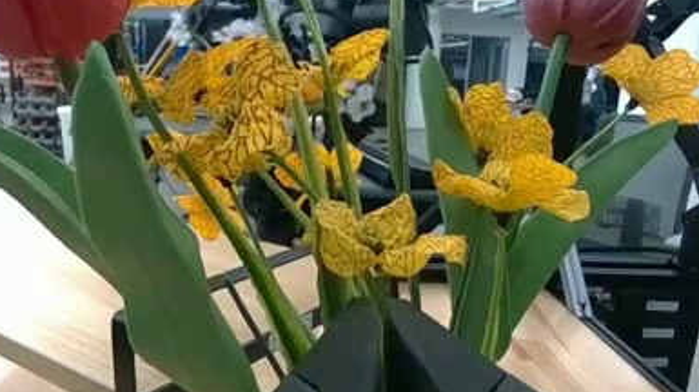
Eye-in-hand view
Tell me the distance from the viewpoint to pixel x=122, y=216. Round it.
About 0.10 metres
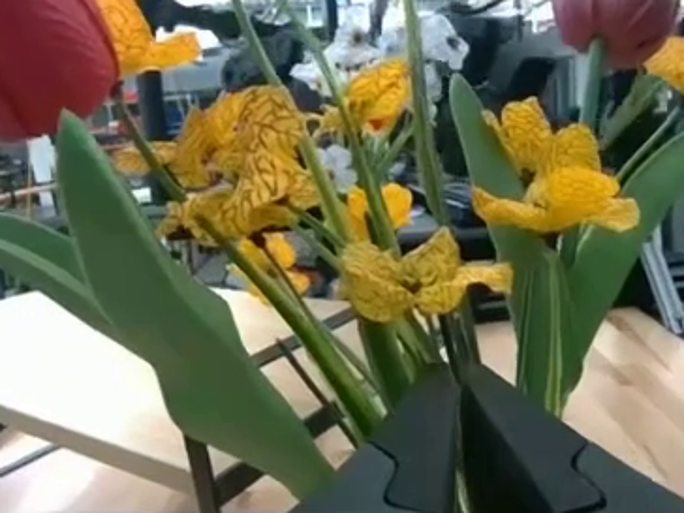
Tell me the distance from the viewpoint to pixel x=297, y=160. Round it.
About 0.11 metres
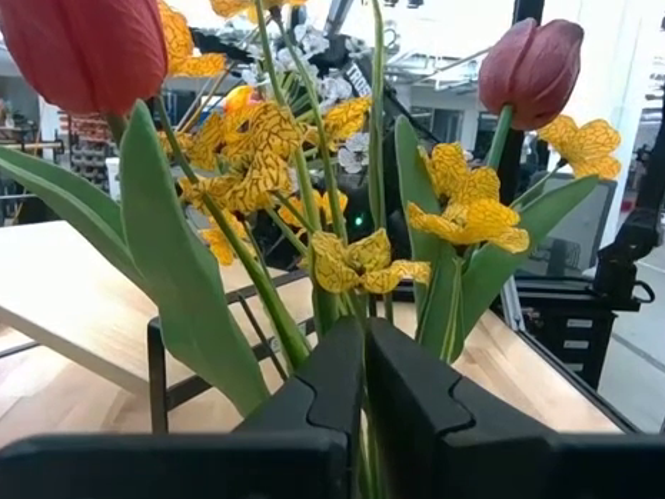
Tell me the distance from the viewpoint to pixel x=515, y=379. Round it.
About 0.56 metres
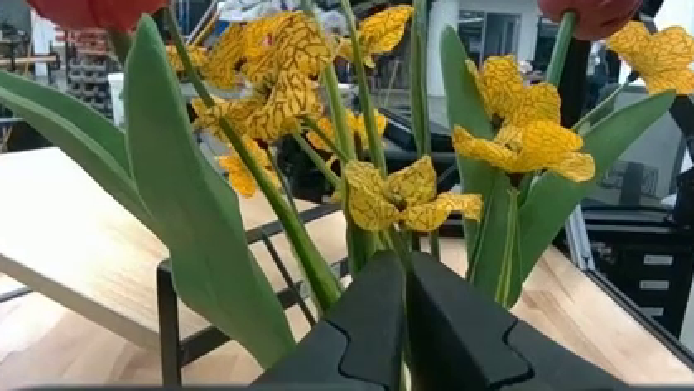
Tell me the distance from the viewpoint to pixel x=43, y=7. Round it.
About 0.10 metres
